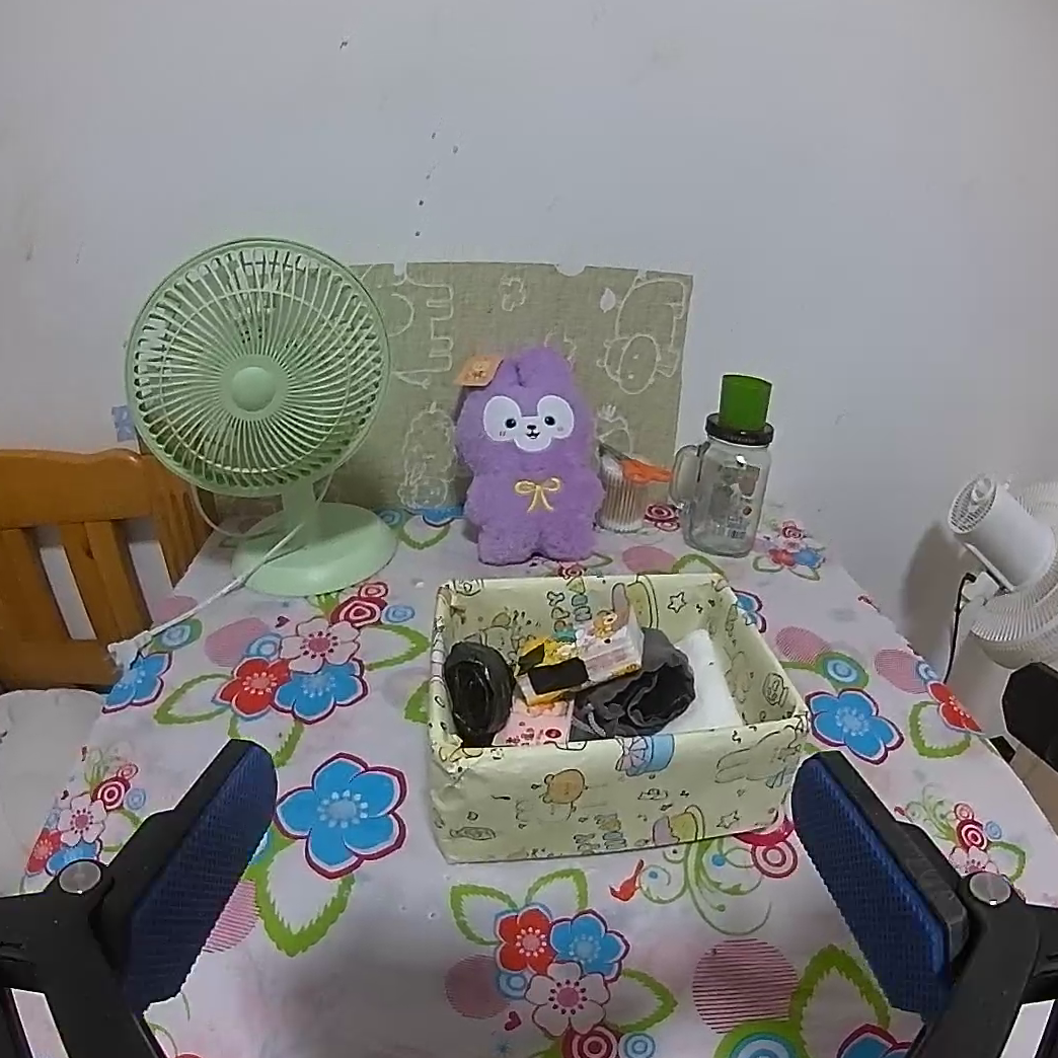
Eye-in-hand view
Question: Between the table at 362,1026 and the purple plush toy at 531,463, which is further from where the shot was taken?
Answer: the purple plush toy

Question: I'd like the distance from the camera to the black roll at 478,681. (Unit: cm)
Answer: 32.3 centimeters

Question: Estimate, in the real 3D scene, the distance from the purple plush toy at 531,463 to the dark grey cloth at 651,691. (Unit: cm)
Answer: 29.5 centimeters

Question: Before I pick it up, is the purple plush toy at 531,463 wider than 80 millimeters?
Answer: yes

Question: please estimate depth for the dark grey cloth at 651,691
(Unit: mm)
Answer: 371 millimeters

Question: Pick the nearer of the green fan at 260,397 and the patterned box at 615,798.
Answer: the patterned box

